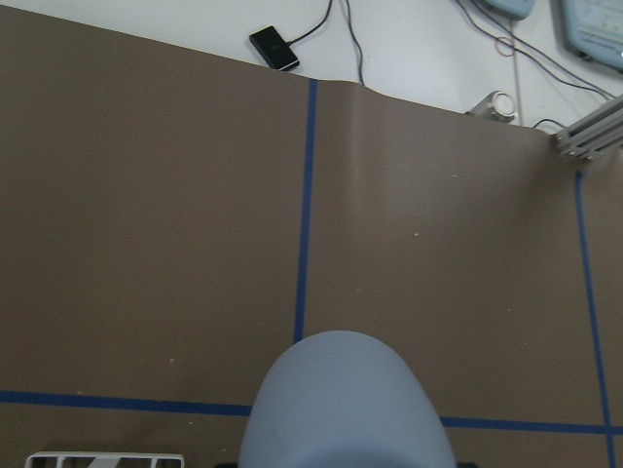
Is the surface at x=272, y=260 or the surface at x=206, y=50 the nearer one? the surface at x=272, y=260
Can you tell how far the surface at x=7, y=201 is from the camera, in m? 0.445 metres
Give me the depth of the surface at x=188, y=441. Measure in m. 0.433 metres
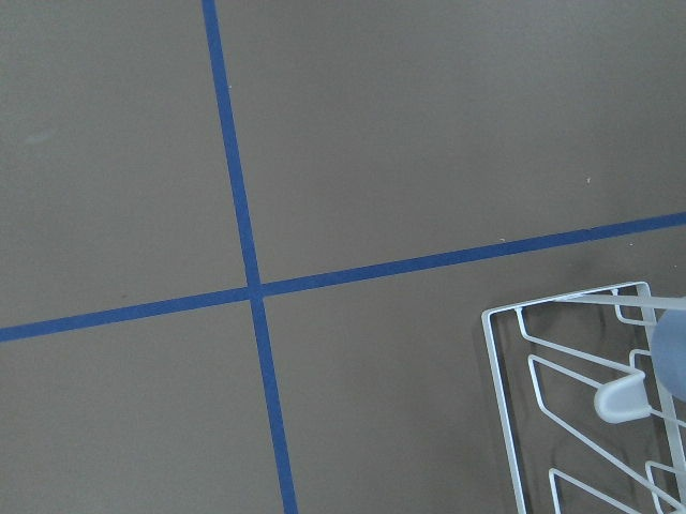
Can you tell how far the surface at x=368, y=378 is from the camera, in m? 0.384 metres
Give me the depth of the surface at x=542, y=266. Measure in m. 0.396 metres
